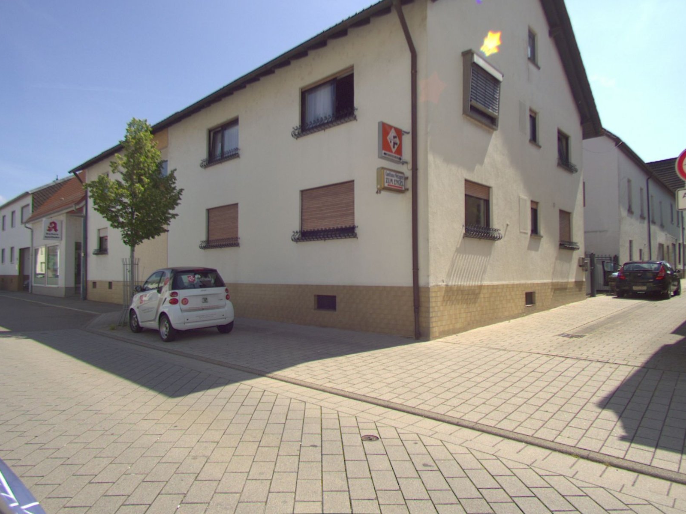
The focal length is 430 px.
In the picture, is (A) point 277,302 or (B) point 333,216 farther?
(A) point 277,302

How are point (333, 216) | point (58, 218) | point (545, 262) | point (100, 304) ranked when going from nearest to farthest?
point (333, 216) < point (545, 262) < point (100, 304) < point (58, 218)

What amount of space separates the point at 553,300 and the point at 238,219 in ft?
34.0

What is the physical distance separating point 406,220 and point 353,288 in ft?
6.78

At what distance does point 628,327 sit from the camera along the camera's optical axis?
9810mm

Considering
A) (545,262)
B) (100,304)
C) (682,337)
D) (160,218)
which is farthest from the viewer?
(100,304)

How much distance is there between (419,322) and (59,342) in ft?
24.1

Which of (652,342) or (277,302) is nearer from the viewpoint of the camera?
(652,342)

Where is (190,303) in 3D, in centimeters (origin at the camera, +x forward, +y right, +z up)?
(905, -325, -98)

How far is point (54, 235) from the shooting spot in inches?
1018

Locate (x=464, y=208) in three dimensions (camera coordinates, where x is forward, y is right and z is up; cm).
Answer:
(976, 275, 107)

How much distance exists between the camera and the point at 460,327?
9.51 meters

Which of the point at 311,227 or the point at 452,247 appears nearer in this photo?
the point at 452,247

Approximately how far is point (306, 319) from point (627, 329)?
289 inches

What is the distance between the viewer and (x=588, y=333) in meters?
8.88

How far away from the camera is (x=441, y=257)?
8977 millimetres

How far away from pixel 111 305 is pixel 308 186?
508 inches

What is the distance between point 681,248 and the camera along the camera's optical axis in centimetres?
3624

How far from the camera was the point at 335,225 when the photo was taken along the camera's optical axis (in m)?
10.7

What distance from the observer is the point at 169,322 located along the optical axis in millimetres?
8871

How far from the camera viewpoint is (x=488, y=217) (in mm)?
12276

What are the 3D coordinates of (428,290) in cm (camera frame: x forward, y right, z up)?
(872, 174, -67)

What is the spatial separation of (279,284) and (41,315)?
10058 millimetres
